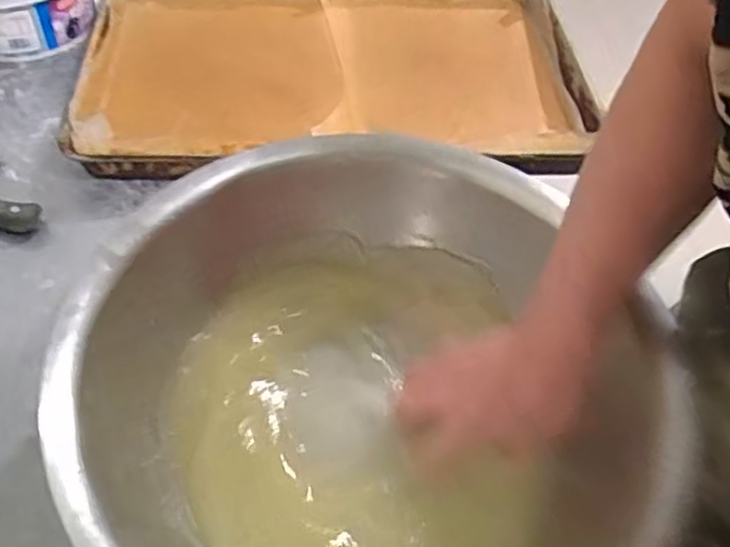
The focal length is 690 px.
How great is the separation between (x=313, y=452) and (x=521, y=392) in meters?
0.174

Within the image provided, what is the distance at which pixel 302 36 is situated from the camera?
3.044 ft

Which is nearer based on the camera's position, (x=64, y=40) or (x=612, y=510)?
(x=612, y=510)

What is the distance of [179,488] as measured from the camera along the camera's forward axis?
512mm

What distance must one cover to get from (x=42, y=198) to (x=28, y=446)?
0.283 m

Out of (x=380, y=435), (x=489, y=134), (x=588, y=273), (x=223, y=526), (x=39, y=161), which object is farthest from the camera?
(x=489, y=134)

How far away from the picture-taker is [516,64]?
91.3cm

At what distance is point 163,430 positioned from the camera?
0.533 metres

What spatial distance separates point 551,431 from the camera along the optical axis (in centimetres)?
49.4

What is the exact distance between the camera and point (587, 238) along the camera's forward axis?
1.492ft

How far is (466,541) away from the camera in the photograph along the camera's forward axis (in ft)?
1.682

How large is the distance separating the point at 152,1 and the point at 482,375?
73.1cm

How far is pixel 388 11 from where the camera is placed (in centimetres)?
95.1

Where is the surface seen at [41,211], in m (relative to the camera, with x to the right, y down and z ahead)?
(-0.327, -0.063, 0.677)

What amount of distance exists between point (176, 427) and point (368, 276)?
0.706ft

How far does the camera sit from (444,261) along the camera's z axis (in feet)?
2.066

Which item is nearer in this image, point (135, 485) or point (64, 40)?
point (135, 485)

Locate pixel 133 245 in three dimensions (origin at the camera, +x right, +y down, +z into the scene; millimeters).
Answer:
(-179, -22, 520)

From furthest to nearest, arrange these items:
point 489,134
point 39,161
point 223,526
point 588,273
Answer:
point 489,134
point 39,161
point 223,526
point 588,273

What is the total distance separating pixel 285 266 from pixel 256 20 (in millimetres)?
478

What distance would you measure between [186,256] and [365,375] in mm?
184

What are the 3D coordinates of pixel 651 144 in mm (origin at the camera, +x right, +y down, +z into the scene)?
(178, -81, 432)

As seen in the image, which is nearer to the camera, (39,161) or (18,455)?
(18,455)
